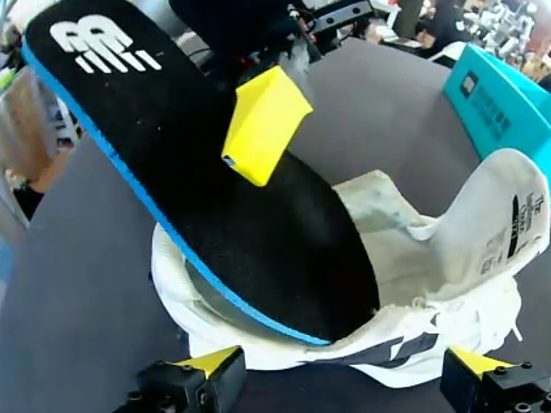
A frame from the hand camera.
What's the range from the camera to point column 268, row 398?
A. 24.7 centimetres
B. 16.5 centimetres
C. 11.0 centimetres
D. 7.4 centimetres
B
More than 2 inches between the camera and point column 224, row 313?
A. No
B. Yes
B
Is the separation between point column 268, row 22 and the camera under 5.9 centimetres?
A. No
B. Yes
A
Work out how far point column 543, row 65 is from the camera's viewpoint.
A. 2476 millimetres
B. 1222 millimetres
A
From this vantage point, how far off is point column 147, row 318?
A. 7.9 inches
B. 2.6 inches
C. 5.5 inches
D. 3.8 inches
A
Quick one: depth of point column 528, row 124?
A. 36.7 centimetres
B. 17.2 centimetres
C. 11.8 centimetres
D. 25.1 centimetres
D
